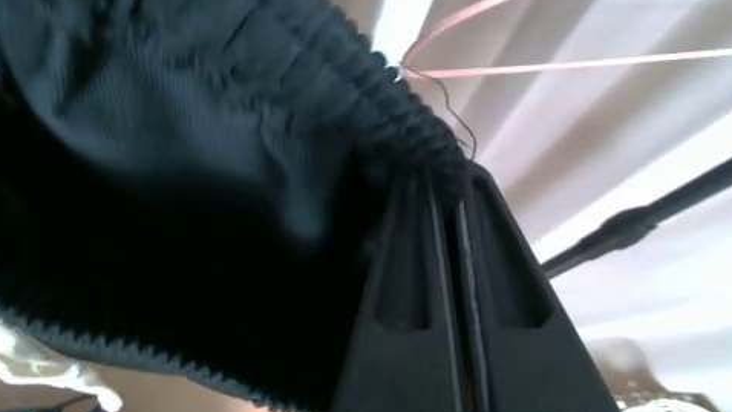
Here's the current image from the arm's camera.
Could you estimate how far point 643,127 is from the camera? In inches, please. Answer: 24.1 in
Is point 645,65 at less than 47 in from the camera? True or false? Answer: true
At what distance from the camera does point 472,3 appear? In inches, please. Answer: 25.1 in
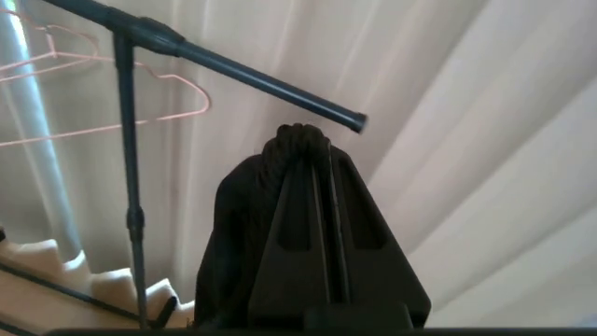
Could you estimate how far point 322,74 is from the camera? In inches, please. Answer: 20.1 in
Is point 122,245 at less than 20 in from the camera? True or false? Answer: false
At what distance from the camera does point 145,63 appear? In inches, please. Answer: 23.4 in
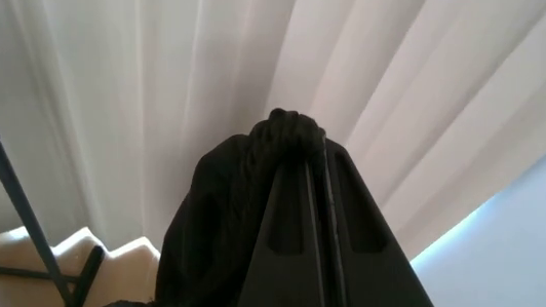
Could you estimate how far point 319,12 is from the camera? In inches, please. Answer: 20.3 in
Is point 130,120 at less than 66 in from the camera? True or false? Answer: true
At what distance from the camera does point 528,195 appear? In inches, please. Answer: 27.9 in
